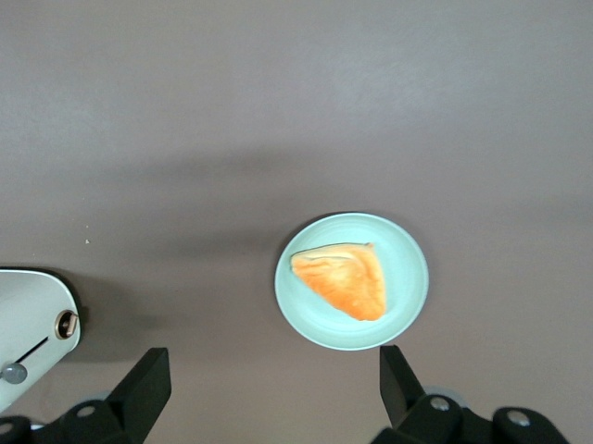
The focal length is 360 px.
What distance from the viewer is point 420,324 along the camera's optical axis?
1.675ft

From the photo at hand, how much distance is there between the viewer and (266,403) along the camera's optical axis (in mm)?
559

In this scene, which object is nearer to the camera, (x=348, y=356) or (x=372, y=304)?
(x=372, y=304)

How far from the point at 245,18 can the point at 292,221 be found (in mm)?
250

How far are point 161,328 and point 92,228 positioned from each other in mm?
176

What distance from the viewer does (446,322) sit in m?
0.508

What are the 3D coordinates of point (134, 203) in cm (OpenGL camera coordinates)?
(-22.2, 2.6, -47.7)

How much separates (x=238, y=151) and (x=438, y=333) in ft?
1.246

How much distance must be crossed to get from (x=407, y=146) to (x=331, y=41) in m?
0.155

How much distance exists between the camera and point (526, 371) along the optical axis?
0.526 metres

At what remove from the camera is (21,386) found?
0.416 m

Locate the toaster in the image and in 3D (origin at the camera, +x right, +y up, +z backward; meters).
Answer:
(32, 320), at (-0.329, -0.121, -0.435)

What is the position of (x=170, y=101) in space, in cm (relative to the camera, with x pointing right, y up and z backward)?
(-16.1, 15.1, -43.9)

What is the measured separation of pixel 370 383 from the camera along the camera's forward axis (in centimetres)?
54.1

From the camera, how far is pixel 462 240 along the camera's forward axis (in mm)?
474

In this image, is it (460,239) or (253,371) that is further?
(253,371)

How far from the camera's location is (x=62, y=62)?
0.431m

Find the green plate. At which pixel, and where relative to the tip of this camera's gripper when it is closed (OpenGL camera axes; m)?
(407,278), offset (0.154, -0.023, -0.327)

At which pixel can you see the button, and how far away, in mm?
(15, 373), 385 mm

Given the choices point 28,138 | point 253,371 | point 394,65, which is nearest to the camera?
point 394,65
